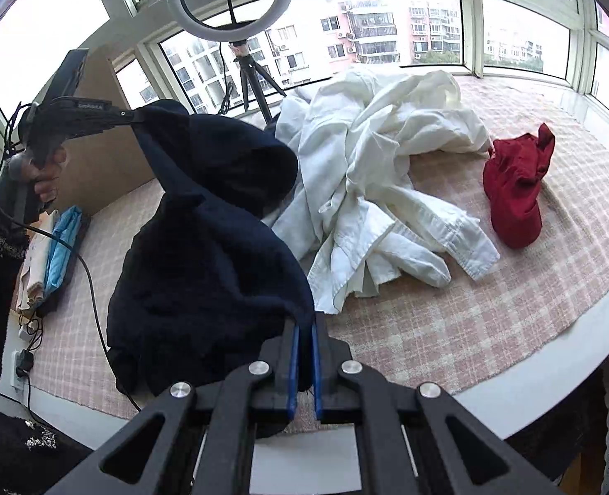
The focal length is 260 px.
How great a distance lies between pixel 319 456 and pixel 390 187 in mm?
292

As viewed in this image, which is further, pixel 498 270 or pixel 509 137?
pixel 509 137

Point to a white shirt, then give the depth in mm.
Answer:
(388,174), 265 mm

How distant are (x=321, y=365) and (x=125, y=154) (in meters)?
0.701

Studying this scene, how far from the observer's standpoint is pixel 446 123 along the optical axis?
27.9cm

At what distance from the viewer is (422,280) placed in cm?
24.9

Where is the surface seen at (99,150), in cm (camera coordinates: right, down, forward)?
(-54.4, -25.8, 47.2)

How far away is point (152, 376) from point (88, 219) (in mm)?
698

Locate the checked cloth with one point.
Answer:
(450,319)

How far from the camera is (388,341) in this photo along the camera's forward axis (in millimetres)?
232

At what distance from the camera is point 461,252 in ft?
0.753

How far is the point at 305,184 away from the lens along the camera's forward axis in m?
0.268

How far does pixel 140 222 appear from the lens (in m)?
0.485

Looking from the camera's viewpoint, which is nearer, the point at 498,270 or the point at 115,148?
the point at 498,270

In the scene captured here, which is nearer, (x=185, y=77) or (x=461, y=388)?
(x=461, y=388)

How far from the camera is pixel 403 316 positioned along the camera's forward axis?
242mm

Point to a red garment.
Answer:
[516, 190]

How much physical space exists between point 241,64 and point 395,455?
68.9 centimetres

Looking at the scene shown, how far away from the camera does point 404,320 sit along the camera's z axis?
0.786ft

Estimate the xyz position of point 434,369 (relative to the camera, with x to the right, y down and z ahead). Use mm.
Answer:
(125, 117, 201)
